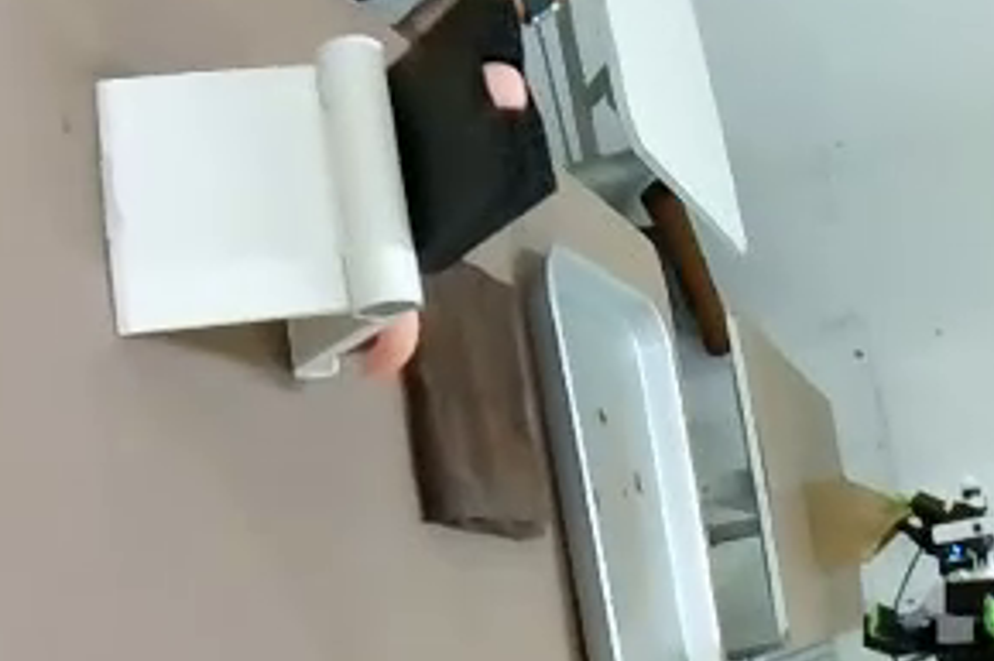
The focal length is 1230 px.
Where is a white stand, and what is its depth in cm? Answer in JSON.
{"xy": [255, 183], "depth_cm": 45.3}
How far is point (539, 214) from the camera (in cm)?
92.0
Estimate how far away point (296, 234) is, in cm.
45.3
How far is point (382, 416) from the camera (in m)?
0.61
